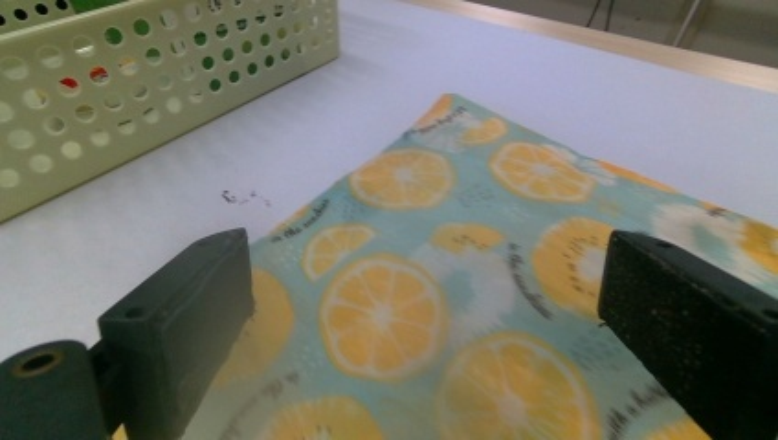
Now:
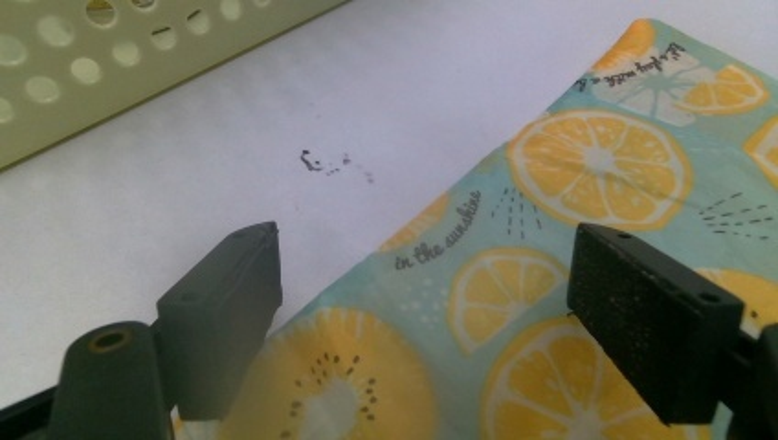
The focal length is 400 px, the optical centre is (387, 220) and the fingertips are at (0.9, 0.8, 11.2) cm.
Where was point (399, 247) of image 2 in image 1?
[276, 232]
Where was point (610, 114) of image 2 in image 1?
[415, 150]
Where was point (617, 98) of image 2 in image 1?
[425, 140]
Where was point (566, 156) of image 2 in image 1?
[384, 174]
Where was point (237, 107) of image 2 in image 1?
[179, 168]
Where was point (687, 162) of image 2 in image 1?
[454, 171]
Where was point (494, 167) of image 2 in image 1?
[339, 185]
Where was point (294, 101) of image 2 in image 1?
[219, 162]
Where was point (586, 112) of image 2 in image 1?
[402, 150]
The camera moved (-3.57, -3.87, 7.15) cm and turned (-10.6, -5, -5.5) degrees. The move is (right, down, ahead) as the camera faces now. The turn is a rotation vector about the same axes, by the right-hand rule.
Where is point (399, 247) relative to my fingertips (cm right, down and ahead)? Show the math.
Same point in image 1: (276, 232)
Lens distortion: small
Without the rotation = (276, 232) rotated by (10.6, 5, 5.5) degrees = (314, 149)
Shift in y = 149 - 247 = -98 px
Pixels from centre = 149 - 220 = -71 px
Depth = (focal length · move down - pixels from centre · move ahead) / shift = (400 · (-3.87) - (-71) · 7.15) / (-98) = (-1548 - (-507.65)) / (-98) = -1040.35 / (-98) = 10.6 cm
Right of the camera = (x - centre x) · depth / focal length = (399 - 387) · 10.6 / 400 = 0.3 cm
Down from the camera = (y - centre y) · depth / focal length = (247 - 220) · 10.6 / 400 = 0.7 cm
Offset = (right, down, depth) - fingertips = (0.3, 0.7, 10.6) - (0.9, 0.8, 11.2) = (-0.6, -0.1, -0.6) cm
Would closing now pinch that exact spot? yes
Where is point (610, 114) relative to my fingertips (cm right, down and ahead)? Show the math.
Same point in image 1: (415, 150)
Lens distortion: small
Without the rotation = (415, 150) rotated by (10.6, 5, 5.5) degrees = (464, 74)
Shift in x = 464 - 610 = -146 px
Pixels from centre = 464 - 387 = 77 px
Depth = (focal length · move right - pixels from centre · move ahead) / shift = (400 · (-3.57) - 77 · 7.15) / (-146) = (-1428 - 550.55) / (-146) = -1978.55 / (-146) = 13.6 cm
Right of the camera ≈ 7.7 cm
Down from the camera ≈ -3.7 cm
Offset = (right, down, depth) - fingertips = (7.7, -3.7, 13.6) - (0.9, 0.8, 11.2) = (6.8, -4.5, 2.4) cm
Would closing now pinch that exact spot? no
